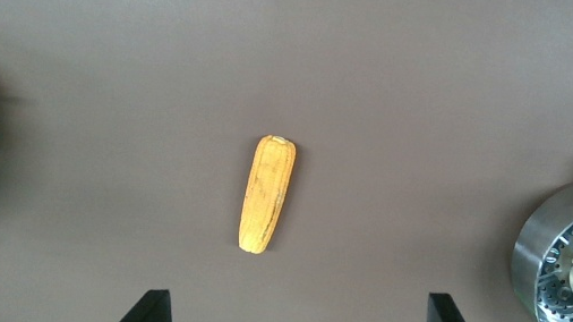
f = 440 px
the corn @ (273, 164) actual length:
15.3 centimeters
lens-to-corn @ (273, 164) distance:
53.6 centimeters
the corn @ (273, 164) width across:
4.6 centimeters
